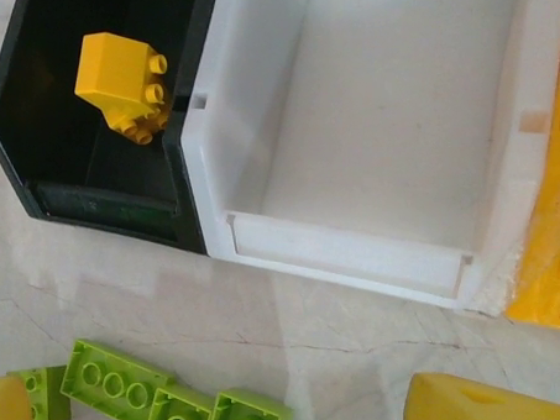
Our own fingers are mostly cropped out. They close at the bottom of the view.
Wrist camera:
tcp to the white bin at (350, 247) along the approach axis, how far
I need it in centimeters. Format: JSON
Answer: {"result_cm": 9.9}
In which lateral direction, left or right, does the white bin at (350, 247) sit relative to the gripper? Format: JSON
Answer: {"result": "right"}
